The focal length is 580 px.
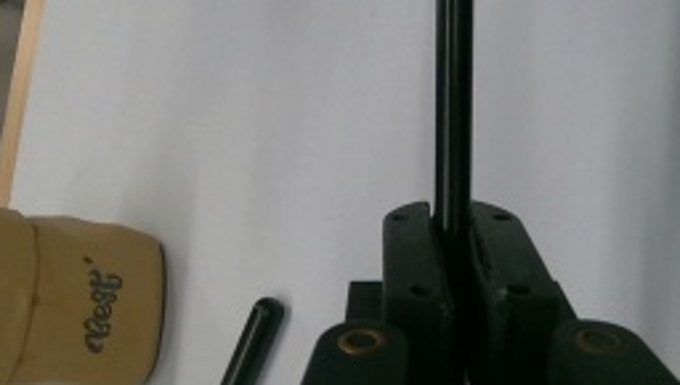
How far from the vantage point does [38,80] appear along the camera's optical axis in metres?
0.414

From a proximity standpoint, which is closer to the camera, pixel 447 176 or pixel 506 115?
pixel 447 176

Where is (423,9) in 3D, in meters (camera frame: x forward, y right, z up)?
(0.203, 0.030, 0.064)

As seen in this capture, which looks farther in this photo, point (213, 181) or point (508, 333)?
point (213, 181)

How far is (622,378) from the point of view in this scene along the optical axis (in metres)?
0.060

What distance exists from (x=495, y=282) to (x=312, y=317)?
0.473ft

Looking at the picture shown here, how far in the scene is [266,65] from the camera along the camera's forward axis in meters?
0.255

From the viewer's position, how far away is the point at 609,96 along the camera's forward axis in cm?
15.4

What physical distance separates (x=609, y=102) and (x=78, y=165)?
0.303 metres

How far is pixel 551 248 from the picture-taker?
0.517 feet

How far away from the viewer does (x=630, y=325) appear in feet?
0.459

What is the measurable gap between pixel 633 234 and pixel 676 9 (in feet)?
0.200

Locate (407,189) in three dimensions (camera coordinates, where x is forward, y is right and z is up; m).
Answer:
(0.194, 0.023, 0.001)

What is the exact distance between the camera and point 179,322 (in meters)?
0.265

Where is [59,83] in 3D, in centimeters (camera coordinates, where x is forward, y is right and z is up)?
(39.2, -18.0, 7.0)

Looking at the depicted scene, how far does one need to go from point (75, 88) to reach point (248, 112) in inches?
6.83

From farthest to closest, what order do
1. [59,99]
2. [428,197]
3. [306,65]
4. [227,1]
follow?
[59,99] > [227,1] > [306,65] > [428,197]

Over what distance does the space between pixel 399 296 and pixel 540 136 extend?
108mm

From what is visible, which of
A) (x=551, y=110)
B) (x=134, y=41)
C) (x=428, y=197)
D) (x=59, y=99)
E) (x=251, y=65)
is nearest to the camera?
(x=551, y=110)

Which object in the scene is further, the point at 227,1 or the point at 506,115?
the point at 227,1

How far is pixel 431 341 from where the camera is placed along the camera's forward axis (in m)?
0.075

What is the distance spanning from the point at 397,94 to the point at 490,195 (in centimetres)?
5.4

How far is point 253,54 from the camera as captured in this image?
0.263 m
